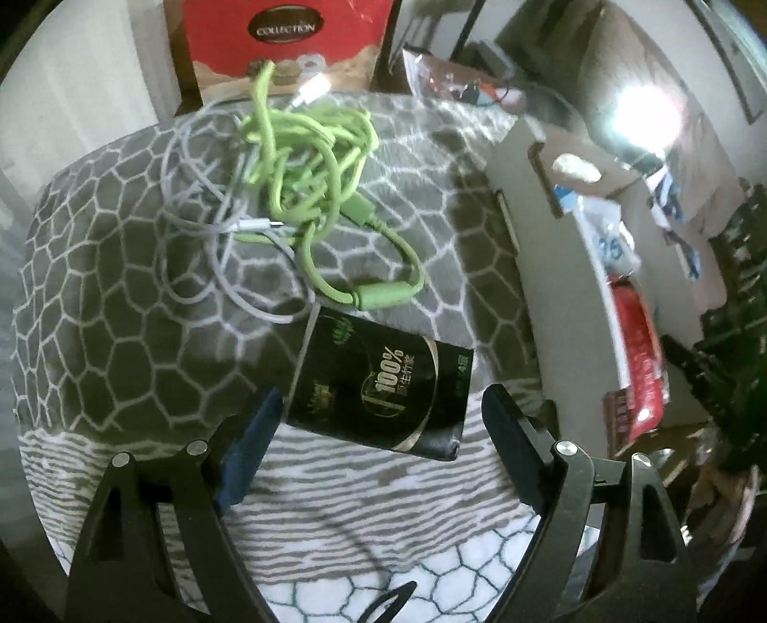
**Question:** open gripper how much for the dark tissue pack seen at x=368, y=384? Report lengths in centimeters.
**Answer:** 4.9 cm, roughly.

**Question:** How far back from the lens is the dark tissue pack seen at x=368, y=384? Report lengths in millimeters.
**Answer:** It's roughly 116 mm from the lens.

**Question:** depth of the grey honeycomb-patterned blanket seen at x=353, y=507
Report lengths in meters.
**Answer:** About 0.124 m from the camera.

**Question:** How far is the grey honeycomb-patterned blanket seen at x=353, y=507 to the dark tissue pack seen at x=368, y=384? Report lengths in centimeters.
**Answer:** About 7.0 cm apart.

